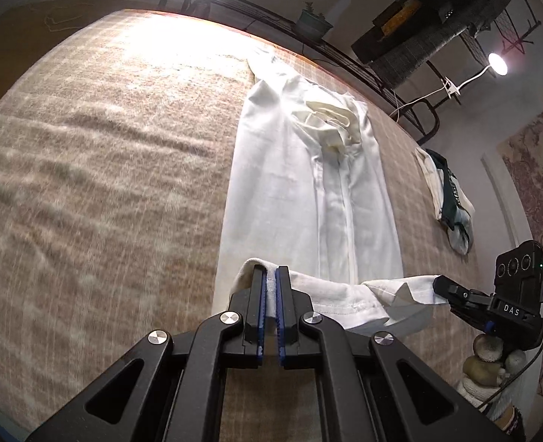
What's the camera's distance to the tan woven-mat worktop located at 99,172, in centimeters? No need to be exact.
15 centimeters.
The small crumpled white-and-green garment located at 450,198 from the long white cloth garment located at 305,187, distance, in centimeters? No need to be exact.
38 centimeters.
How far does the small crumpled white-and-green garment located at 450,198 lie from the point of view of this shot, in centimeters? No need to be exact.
38 centimeters.
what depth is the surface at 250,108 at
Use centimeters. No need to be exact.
24 centimeters.
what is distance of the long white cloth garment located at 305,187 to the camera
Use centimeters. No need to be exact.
23 centimeters.
